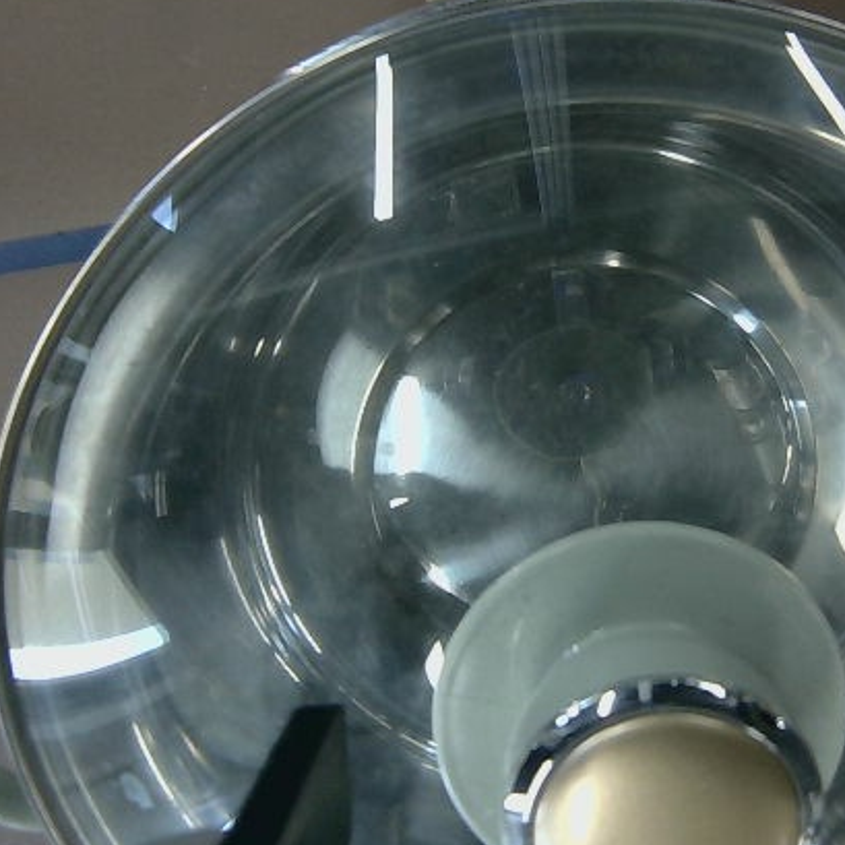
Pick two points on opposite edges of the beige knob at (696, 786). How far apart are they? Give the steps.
True span ≈ 3.5 cm
Endpoints: (544, 786), (794, 786)
Span in pixels = 794 - 544 = 250 px
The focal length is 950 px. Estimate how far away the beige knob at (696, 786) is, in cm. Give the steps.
Depth = focal length * true span / span in pixels = 950 * 3.5 / 250 = 13.3 cm
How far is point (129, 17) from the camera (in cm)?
28.5
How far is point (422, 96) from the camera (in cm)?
17.5
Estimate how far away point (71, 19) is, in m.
0.28
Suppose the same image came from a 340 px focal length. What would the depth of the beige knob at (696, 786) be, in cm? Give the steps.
Depth = focal length * true span / span in pixels = 340 * 3.5 / 250 = 4.8 cm
